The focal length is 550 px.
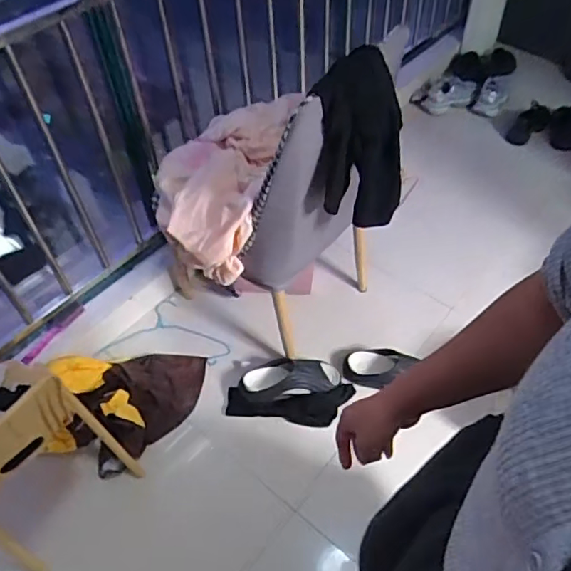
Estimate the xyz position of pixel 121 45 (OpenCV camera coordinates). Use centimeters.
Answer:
(-39.8, -58.5, 136.4)

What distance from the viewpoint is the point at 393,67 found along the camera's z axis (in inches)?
44.03

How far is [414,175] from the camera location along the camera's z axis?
2.10 metres

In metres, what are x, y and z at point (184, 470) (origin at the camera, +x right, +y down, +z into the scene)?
(-0.266, 0.492, 1.462)

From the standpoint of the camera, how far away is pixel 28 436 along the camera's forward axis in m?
1.11

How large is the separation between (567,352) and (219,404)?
138.9 centimetres

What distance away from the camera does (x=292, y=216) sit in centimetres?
118.2

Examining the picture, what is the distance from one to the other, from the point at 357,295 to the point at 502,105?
1241 millimetres

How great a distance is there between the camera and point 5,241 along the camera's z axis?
7.720 ft

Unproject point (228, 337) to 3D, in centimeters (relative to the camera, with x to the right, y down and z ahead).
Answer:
(-17.6, 16.5, 173.0)

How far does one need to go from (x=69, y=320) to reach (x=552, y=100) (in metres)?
2.15

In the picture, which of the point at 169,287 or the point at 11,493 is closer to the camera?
the point at 11,493

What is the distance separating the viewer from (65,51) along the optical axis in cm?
127.3

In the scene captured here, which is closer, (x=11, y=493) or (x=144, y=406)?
(x=11, y=493)

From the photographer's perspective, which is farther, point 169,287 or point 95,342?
point 169,287

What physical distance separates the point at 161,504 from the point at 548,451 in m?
1.35

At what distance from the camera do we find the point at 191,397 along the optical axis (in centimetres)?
159.1

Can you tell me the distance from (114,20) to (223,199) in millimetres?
484

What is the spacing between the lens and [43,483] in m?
1.41

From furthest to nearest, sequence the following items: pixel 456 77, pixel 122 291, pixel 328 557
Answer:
pixel 456 77 → pixel 122 291 → pixel 328 557

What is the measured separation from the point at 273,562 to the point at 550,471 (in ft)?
4.16

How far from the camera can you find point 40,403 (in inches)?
43.42

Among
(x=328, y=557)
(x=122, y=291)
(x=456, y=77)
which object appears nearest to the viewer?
(x=328, y=557)
